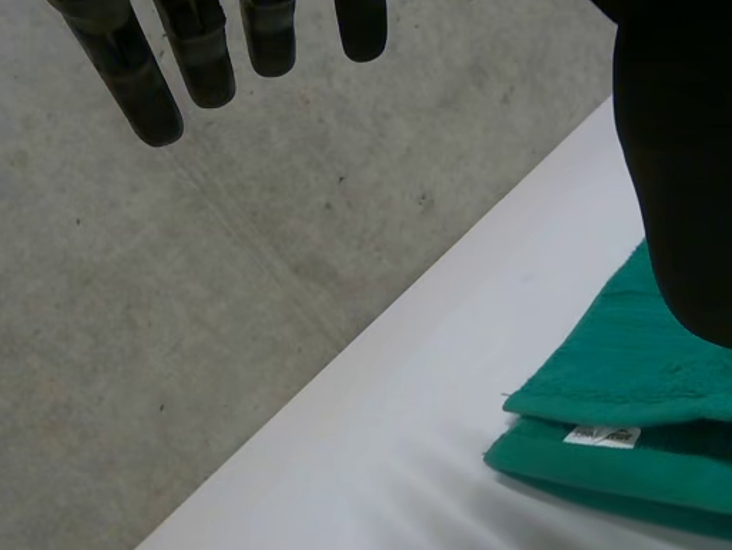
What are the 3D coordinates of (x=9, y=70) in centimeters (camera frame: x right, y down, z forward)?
(-38.0, -21.8, 60.0)

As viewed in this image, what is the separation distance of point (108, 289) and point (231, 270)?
13.6 centimetres

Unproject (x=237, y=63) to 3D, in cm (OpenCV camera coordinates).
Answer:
(-15.6, -25.6, 67.7)

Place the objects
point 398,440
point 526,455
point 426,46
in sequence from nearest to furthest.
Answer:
1. point 526,455
2. point 398,440
3. point 426,46

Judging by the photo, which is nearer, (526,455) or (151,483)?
(526,455)

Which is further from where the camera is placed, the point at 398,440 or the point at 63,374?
the point at 63,374

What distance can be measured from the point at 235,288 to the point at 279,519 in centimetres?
30.4

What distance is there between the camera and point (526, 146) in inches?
32.23

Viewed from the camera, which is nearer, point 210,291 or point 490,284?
point 490,284

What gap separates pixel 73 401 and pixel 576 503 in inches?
21.71

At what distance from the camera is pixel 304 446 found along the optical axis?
0.542 meters

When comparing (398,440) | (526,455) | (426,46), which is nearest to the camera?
(526,455)

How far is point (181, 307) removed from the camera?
2.158ft

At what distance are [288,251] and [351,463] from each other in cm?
32.4

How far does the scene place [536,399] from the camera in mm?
326

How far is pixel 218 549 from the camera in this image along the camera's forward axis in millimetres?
479

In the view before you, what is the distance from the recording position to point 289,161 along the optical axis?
2.302 feet

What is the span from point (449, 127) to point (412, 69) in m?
0.094

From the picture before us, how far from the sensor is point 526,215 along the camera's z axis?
661 millimetres

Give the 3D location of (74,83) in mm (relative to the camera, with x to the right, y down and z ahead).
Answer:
(-322, -212, 620)

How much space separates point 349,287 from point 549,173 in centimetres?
30.8

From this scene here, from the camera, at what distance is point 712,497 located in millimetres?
200

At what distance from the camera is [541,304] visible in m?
0.448
